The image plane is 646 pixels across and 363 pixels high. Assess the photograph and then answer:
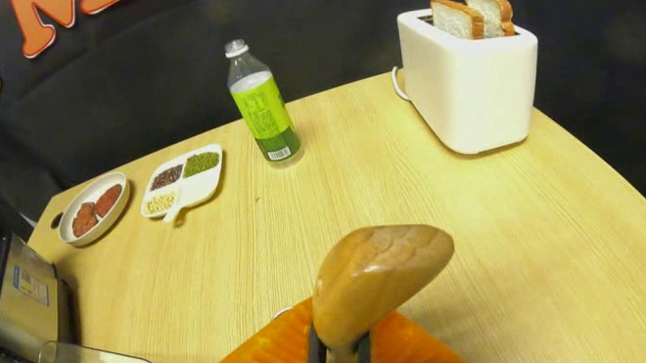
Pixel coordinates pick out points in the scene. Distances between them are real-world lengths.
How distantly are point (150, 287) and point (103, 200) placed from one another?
30.9 centimetres

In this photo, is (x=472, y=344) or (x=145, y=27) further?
(x=145, y=27)

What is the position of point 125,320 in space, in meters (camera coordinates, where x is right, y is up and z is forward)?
(-0.257, -0.209, 0.315)

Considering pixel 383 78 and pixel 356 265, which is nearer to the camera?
pixel 356 265

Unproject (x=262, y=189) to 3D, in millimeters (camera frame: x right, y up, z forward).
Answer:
(-84, -13, 439)

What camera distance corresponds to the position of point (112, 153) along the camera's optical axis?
670 millimetres

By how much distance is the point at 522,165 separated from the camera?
1.070ft

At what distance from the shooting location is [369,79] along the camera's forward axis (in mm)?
611

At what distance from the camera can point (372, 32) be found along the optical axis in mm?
591

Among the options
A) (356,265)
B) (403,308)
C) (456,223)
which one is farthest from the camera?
(456,223)

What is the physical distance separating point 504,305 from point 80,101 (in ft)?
2.800

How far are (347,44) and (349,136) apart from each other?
0.280 meters

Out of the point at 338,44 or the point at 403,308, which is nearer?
the point at 403,308

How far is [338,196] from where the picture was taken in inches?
15.17

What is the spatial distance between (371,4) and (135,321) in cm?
73.3

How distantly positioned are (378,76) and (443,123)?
0.983 ft

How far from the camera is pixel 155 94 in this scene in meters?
0.607

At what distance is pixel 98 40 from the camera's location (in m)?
0.474

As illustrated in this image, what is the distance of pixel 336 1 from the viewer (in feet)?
1.747

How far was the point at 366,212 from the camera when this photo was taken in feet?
1.151

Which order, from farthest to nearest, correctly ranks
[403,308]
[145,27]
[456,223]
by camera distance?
[145,27], [456,223], [403,308]

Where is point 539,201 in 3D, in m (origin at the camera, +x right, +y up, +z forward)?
(0.232, -0.028, 0.282)

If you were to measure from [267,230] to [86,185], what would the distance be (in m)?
0.638
